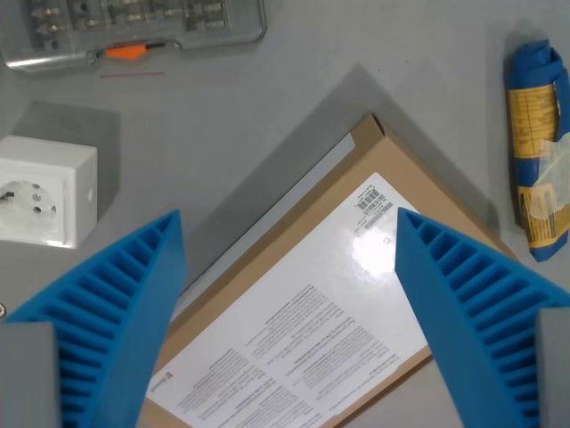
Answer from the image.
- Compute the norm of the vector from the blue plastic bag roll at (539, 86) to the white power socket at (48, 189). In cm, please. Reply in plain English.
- roughly 32.9 cm
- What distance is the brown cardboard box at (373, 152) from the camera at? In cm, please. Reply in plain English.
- Roughly 33.7 cm.
